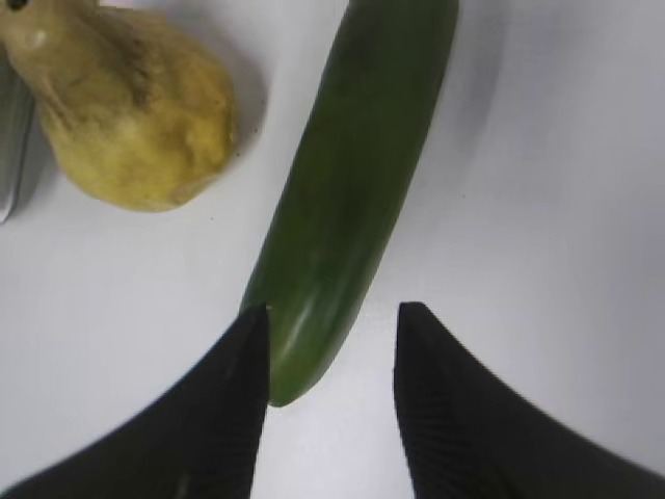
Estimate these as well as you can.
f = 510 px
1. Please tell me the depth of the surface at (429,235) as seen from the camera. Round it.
21 cm
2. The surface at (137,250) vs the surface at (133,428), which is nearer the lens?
The surface at (133,428)
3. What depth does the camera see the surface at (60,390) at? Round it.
24 cm
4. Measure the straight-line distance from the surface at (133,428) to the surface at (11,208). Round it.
19 cm
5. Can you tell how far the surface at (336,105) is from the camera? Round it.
17 cm
